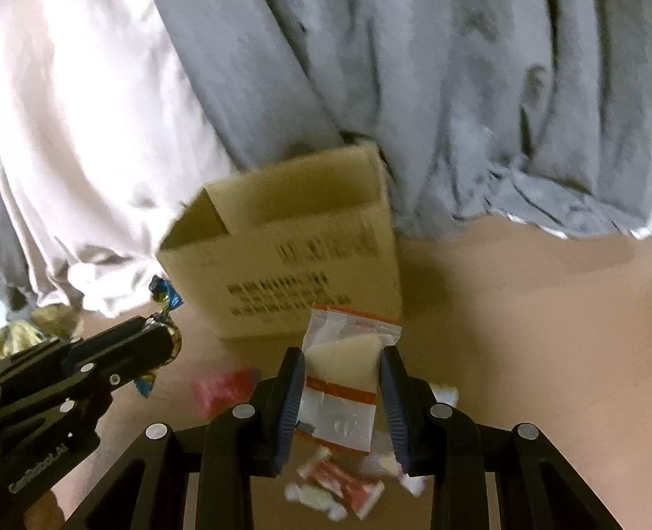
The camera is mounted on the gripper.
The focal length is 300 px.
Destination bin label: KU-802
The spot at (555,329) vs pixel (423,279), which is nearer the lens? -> the spot at (555,329)
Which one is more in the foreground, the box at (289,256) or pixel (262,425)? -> pixel (262,425)
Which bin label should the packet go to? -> It should go to the bin labelled KU-802.
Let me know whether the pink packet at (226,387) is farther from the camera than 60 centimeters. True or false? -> false
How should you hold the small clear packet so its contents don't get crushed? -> Grip it gently, without squeezing hard.
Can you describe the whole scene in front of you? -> An open cardboard box with printed text sits on a brown surface, with grey and white cloth behind it. Small wrapped items in red, pink, white, blue and gold are scattered around. My black gripper is at a clear packet in front of the box, and another black gripper reaches in from the left.
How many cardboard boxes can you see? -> Just one.
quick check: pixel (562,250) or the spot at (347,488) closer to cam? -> the spot at (347,488)
